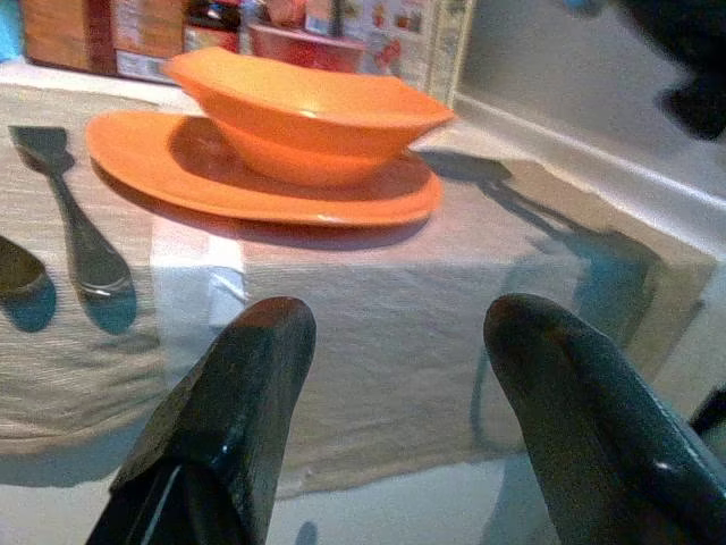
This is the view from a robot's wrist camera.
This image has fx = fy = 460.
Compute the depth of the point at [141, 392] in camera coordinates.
approximately 221 mm
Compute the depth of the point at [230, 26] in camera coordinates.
approximately 494 mm
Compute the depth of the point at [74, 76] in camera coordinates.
approximately 488 mm
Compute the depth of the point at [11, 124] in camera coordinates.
approximately 291 mm
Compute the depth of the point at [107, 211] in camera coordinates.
approximately 220 mm
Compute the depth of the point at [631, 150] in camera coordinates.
approximately 398 mm
